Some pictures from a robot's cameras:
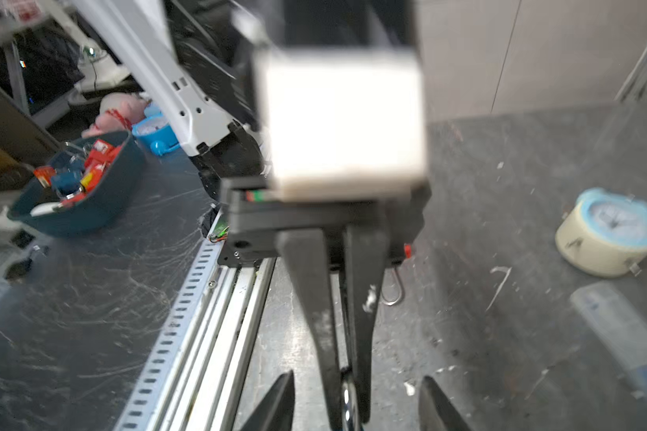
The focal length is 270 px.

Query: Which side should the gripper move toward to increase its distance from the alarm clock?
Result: Left
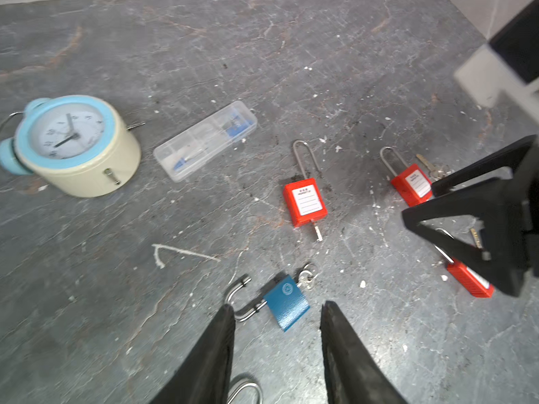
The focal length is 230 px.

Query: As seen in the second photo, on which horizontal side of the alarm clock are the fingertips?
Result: Right
